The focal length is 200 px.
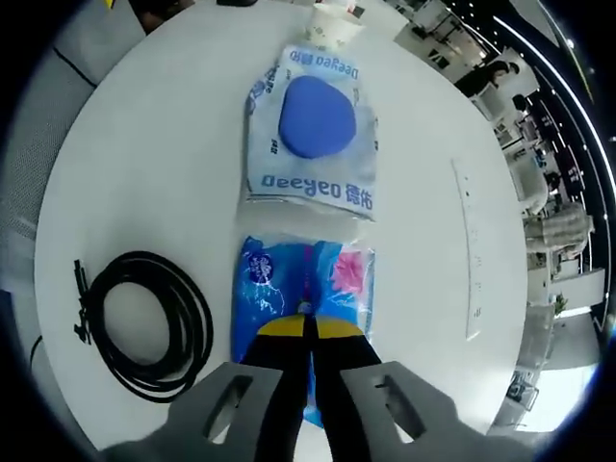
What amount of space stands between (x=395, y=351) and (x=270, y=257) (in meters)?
0.152

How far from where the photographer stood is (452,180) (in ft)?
0.844

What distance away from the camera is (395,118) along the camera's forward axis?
0.238m

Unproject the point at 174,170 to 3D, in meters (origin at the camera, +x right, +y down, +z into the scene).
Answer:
(-0.107, -0.044, 0.130)

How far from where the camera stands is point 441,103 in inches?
13.39

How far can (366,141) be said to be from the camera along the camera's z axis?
182mm

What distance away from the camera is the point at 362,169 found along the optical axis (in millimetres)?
171

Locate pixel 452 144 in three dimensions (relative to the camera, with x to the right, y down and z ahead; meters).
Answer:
(0.269, -0.155, 0.294)

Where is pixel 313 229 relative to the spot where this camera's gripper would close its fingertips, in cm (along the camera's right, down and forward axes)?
(-0.9, -5.3, 3.1)

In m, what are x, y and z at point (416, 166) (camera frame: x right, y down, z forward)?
(0.133, -0.076, 0.226)

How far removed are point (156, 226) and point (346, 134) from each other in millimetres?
179

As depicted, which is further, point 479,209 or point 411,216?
point 479,209

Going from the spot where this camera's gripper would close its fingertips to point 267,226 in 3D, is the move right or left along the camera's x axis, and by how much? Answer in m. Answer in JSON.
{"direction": "left", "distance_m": 0.043}

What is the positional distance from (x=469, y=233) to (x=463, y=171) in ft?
0.395

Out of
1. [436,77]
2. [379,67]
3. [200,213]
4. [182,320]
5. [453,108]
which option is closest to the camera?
[182,320]

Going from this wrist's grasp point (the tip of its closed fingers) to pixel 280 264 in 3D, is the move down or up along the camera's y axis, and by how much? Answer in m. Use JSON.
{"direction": "up", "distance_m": 0.032}

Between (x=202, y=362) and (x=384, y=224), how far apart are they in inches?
7.56

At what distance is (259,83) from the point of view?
0.163m

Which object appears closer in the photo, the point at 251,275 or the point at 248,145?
the point at 251,275

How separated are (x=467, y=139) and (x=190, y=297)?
56.8 centimetres

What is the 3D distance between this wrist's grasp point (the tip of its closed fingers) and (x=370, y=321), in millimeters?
56

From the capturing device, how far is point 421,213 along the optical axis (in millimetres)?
208

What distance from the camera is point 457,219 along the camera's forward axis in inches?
9.36

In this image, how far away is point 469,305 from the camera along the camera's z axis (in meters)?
0.215

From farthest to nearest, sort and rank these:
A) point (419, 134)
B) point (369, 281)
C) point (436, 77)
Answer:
point (436, 77)
point (419, 134)
point (369, 281)

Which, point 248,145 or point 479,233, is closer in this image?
point 248,145

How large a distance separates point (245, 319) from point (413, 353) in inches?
6.90
